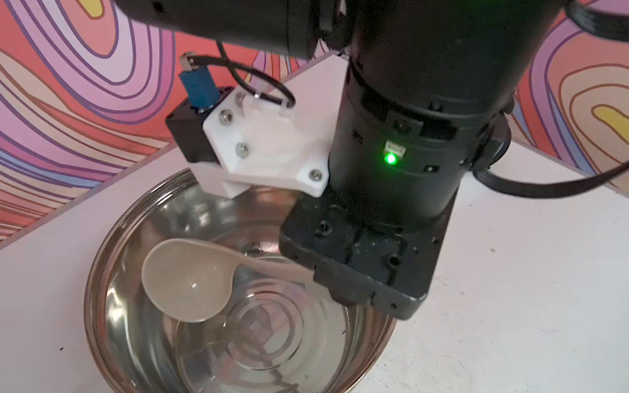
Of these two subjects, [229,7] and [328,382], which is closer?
[229,7]

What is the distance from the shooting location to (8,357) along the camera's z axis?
381 mm

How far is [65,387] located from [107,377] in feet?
0.547

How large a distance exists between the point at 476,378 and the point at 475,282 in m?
0.111

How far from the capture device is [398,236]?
162 mm

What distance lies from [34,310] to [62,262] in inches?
2.45

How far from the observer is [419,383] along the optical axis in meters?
0.363

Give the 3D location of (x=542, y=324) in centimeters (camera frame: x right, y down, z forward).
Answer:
(25.3, 13.4, 40.7)

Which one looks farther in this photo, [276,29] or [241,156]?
[241,156]

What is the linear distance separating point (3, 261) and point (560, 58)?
80.1 centimetres

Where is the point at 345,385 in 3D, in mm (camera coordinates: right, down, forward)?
(22, 123, 250)

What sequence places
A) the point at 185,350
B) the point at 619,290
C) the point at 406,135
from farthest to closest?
the point at 619,290 → the point at 185,350 → the point at 406,135

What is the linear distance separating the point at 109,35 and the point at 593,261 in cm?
67.0

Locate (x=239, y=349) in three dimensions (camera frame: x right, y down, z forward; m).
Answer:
(-0.079, 0.152, 0.386)

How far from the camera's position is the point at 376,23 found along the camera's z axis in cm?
11.5

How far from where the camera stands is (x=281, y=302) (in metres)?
0.424

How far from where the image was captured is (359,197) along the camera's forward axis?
6.18 inches

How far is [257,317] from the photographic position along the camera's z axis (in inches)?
16.16

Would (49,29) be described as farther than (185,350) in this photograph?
Yes

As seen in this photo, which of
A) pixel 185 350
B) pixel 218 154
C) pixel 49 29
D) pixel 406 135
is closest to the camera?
pixel 406 135

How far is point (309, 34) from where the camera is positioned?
0.356 ft

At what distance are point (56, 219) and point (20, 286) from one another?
0.101 metres

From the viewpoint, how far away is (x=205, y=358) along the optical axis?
0.377m
